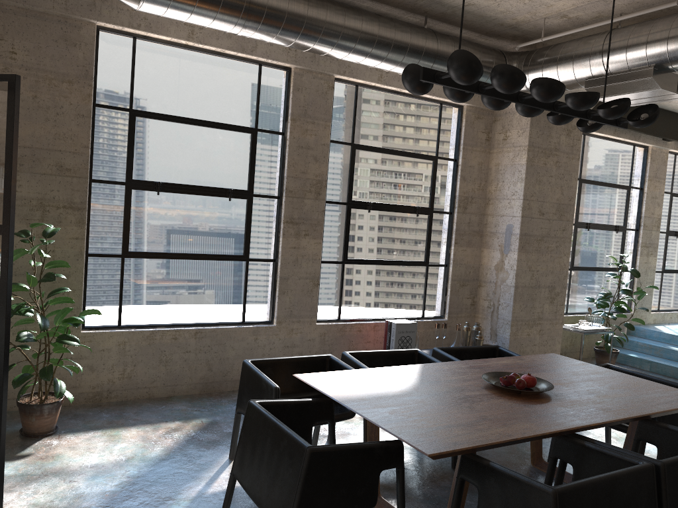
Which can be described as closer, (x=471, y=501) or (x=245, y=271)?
(x=471, y=501)

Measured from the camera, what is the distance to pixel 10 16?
444cm

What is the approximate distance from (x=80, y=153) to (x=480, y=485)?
3939mm

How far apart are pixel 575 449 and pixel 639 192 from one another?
23.0ft

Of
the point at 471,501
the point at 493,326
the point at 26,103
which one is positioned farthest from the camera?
the point at 493,326

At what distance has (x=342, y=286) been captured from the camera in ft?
20.5

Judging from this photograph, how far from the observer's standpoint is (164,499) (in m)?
3.47

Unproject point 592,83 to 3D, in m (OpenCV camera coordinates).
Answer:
(2.36, -1.58, 5.45)

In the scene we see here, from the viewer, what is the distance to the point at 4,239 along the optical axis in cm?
289

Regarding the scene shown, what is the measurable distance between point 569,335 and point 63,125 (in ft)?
22.3

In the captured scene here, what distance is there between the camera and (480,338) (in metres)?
6.55

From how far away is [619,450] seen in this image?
2855 mm

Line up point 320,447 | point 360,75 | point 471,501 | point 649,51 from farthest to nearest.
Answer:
1. point 360,75
2. point 649,51
3. point 471,501
4. point 320,447

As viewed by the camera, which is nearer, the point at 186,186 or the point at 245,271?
the point at 186,186

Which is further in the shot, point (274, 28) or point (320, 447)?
point (274, 28)

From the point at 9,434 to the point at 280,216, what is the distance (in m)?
2.91

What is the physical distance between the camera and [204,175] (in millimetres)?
5391

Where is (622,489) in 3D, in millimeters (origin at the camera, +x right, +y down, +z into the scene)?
(1213, 1008, 2515)

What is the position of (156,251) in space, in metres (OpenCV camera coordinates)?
(-1.62, -0.02, 5.23)

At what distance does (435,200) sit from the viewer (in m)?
6.82

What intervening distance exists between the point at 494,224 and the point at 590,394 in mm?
3573

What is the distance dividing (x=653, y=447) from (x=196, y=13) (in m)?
5.16

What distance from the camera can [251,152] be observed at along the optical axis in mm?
5594
